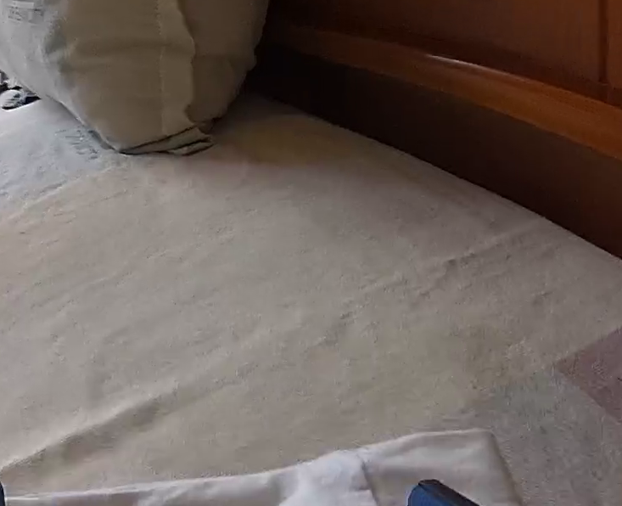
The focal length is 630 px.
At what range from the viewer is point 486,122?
36.6 centimetres

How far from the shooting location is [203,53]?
0.475 m

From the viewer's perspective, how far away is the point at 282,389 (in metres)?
0.244

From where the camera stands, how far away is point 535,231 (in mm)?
331

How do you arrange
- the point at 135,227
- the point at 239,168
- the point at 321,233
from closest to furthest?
the point at 321,233 → the point at 135,227 → the point at 239,168

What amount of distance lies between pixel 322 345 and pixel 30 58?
1.571 feet

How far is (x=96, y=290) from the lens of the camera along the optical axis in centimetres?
33.0

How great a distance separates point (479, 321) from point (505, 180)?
0.136 m

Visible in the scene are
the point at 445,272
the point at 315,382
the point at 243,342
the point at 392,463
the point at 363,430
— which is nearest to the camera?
the point at 392,463

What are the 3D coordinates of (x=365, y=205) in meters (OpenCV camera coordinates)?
(0.033, -0.029, 0.375)

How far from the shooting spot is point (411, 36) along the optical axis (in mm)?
422

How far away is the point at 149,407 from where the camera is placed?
244 mm

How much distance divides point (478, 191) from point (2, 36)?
541 mm

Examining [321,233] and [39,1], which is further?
[39,1]

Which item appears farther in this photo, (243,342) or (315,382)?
(243,342)

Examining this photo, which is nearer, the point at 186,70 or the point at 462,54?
the point at 462,54

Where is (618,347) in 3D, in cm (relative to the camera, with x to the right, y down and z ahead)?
(13.1, 3.5, 24.2)

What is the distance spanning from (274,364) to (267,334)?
0.021 metres

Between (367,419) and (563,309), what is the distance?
0.110 metres

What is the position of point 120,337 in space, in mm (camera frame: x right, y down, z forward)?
(-91, 40, 291)

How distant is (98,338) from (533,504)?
8.31 inches

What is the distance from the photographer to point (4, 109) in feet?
2.629

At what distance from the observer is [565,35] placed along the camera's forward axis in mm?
308
